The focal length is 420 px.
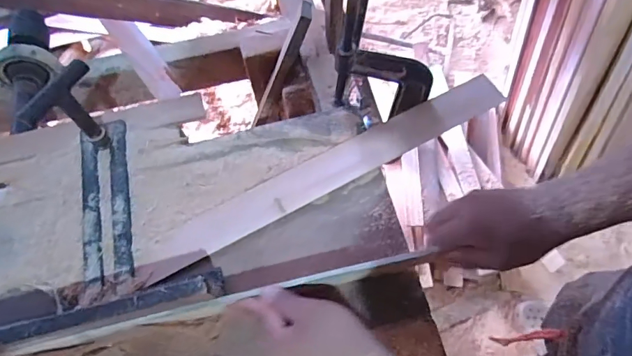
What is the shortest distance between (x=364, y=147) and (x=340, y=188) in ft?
0.219

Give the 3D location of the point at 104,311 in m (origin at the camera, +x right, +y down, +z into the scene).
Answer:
(-0.209, 0.132, 0.412)

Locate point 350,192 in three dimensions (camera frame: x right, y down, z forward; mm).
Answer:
(46, 19, 551)

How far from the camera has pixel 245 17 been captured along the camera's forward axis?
0.812 metres

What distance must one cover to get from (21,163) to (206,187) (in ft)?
0.891

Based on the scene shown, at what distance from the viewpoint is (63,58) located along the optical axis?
1.575 m

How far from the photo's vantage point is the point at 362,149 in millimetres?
566

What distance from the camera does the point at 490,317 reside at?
1.259m

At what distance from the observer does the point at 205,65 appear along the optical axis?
0.803m

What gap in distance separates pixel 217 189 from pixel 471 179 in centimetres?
101.4

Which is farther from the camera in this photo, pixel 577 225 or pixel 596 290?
pixel 596 290

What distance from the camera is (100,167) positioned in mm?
571

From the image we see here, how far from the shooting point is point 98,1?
82.4cm

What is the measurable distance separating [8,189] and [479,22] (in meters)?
1.758

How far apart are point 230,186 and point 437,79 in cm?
130.7

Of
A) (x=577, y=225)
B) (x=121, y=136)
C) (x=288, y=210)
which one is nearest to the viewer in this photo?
(x=577, y=225)

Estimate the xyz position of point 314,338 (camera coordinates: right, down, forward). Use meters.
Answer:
(-0.002, 0.152, 0.395)

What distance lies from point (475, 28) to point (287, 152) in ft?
4.886

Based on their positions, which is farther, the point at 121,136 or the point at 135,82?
the point at 135,82

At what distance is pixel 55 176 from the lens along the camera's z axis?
1.877ft

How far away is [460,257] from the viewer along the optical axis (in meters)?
0.450

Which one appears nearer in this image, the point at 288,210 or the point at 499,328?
the point at 288,210

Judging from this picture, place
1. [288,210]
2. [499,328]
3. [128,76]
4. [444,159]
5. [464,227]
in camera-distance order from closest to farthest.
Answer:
[464,227] < [288,210] < [128,76] < [499,328] < [444,159]
